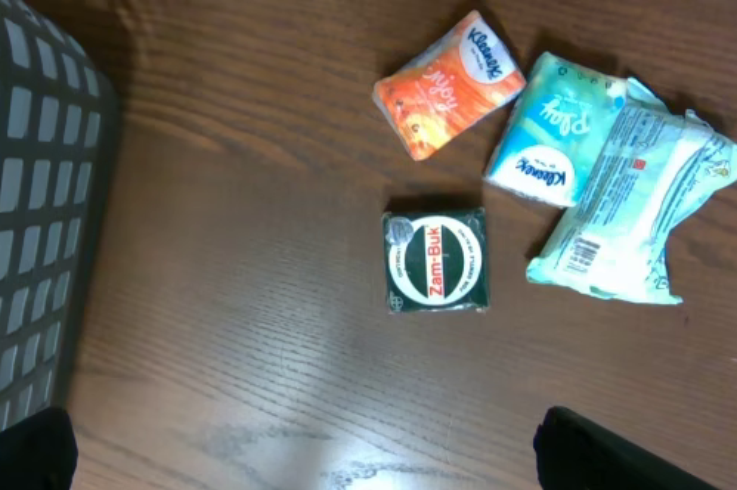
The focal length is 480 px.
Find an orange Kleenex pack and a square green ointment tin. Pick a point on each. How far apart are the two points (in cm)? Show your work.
Orange Kleenex pack: pixel (463, 80), depth ≈ 26.8 cm
Square green ointment tin: pixel (436, 242), depth ≈ 29.3 cm
Difference across the image ≈ 9.1 cm
Depth difference = 29.3 - 26.8 = 2.5 cm
Total distance = √(difference across the image² + depth difference²) = √(9.1² + 2.5²) = 9.4 cm
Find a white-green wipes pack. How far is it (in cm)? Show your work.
Position in the image: (669, 161)
Edges: (597, 297), (694, 114)
Apparent size = √((694 - 597)² + (297 - 114)²) = 207 px
Physical size ≈ 10.9 cm
Depth = focal length × physical size / apparent size = 480 × 10.9 / 207 = 25.3 cm
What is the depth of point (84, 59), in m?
0.28
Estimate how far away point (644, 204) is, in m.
0.26
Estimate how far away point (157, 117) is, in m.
0.34
